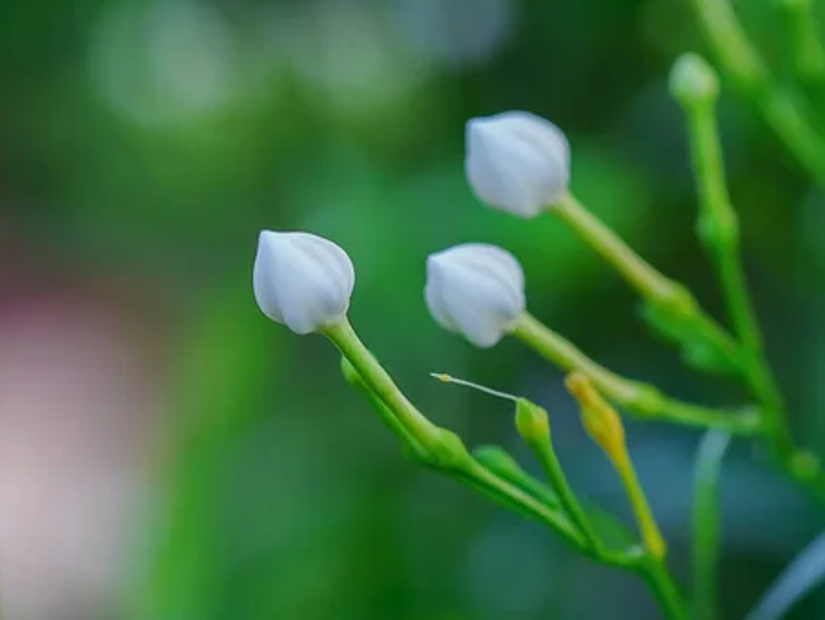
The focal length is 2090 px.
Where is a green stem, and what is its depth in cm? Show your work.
Pixel: (731, 265)
Edges: (691, 101), (782, 451)
Size in the image = sqrt((782 - 691)**2 + (451 - 101)**2) = 362 px
True size ~ 3.4 cm
Depth = focal length * true size / size in the image = 2090 * 3.4 / 362 = 19.6 cm
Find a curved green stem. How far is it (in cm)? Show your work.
Pixel: (437, 438)
Edges: (325, 334), (580, 547)
Size in the image = sqrt((580 - 325)**2 + (547 - 334)**2) = 332 px
True size ~ 2.7 cm
Depth = focal length * true size / size in the image = 2090 * 2.7 / 332 = 17.0 cm
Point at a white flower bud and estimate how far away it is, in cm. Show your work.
Pixel: (518, 163)
Edges: (468, 128), (563, 194)
Size in the image = sqrt((563 - 468)**2 + (194 - 128)**2) = 116 px
True size ~ 1.0 cm
Depth = focal length * true size / size in the image = 2090 * 1.0 / 116 = 18.0 cm
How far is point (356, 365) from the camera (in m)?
0.166
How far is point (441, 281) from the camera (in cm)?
17.5
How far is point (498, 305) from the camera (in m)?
0.175
